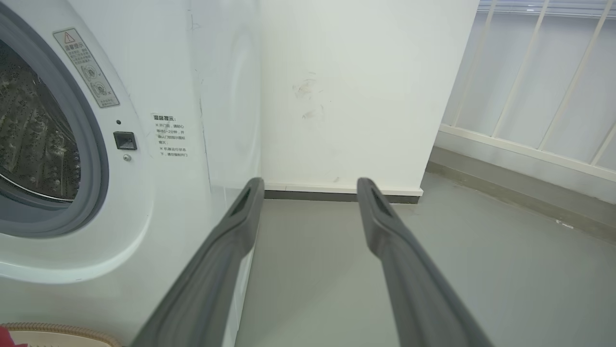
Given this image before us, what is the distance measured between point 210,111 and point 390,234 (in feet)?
0.884

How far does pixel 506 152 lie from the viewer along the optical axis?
138.6cm

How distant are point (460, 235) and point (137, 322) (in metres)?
1.047

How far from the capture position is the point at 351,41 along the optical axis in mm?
802

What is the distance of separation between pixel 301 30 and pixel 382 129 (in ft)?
1.514

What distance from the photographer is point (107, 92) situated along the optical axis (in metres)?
0.259

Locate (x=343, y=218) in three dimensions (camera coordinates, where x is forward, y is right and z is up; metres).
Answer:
(0.971, 0.145, -0.197)

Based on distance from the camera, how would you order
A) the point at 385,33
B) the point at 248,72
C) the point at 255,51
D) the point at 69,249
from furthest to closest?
the point at 385,33
the point at 255,51
the point at 248,72
the point at 69,249

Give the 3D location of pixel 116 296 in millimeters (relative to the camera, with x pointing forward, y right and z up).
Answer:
(395, -330, -219)

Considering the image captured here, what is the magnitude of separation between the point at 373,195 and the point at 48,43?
1.176 feet

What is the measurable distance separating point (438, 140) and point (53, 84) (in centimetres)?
178.0

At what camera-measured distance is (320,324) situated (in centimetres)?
58.6

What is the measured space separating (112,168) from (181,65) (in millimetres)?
182

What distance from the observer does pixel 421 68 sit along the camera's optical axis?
0.846 metres

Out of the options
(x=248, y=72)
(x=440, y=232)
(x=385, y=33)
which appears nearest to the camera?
(x=248, y=72)

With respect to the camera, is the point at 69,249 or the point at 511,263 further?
the point at 511,263

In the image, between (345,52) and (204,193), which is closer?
(204,193)

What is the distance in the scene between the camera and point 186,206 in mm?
311

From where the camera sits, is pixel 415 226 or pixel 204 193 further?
pixel 415 226

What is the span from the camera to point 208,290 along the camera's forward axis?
6.4cm

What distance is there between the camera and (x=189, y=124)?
0.260m

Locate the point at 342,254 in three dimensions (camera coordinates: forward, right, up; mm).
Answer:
(799, 116, -283)

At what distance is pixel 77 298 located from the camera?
39.5 cm
